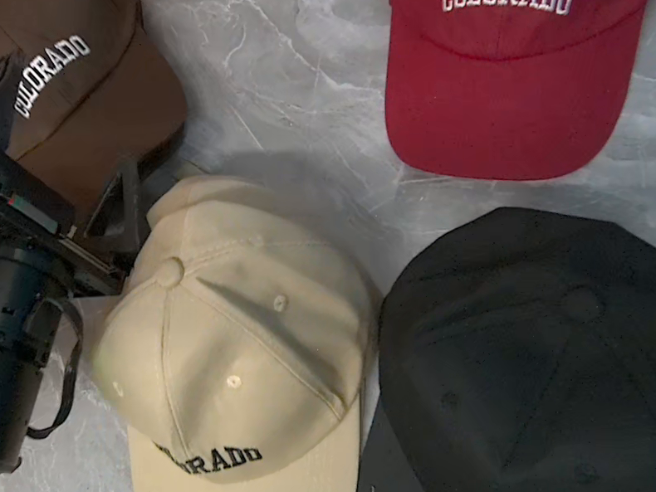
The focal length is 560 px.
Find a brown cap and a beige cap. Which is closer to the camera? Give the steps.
Brown cap: pixel (52, 7), depth ≈ 49.3 cm
Beige cap: pixel (235, 343), depth ≈ 30.2 cm
Compare the depths: 30.2 < 49.3
Closer: beige cap
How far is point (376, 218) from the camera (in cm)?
42.1
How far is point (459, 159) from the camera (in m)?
0.39
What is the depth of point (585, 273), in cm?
25.9
